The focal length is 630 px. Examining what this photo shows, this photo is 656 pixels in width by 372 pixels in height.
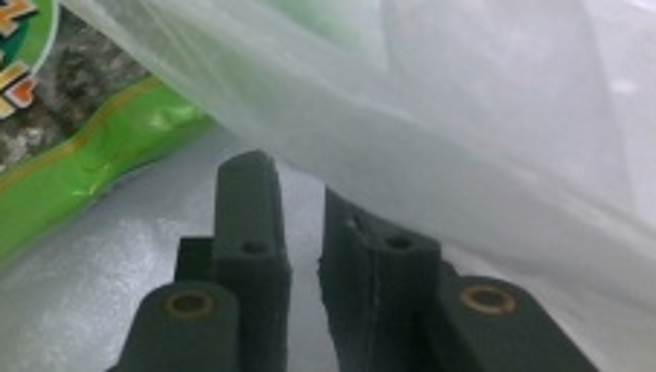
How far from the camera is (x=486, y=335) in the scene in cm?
6.7

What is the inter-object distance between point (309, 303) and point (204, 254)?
30mm

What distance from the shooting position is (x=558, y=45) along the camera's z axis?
5.18 inches

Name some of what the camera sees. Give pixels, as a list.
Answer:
- lifted film (497, 36)

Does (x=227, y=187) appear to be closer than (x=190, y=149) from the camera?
Yes

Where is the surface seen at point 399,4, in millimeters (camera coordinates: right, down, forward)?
(15, -39, 138)

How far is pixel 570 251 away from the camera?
11.0 cm

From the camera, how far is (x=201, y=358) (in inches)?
2.38

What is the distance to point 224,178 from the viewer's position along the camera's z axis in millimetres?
90

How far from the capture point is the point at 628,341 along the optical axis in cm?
10.8

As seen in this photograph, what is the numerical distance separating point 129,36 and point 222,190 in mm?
38

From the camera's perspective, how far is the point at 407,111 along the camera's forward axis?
117 mm

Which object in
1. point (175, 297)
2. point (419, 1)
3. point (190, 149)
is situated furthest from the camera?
point (419, 1)

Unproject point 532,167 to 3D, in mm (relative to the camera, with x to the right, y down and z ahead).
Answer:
(35, -3, 115)

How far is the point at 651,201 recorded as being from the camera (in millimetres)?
116

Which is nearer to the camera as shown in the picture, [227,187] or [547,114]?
[227,187]

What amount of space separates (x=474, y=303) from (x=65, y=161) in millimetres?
76

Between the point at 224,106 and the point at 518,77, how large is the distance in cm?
5.9
